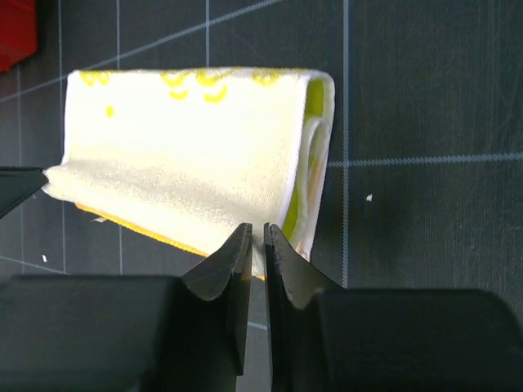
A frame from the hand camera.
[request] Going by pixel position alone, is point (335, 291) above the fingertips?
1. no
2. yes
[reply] 1. no
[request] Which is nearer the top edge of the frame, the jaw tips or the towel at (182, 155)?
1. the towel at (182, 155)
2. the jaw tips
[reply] 1. the towel at (182, 155)
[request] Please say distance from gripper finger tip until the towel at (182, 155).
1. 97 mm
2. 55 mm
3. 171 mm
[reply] 1. 97 mm
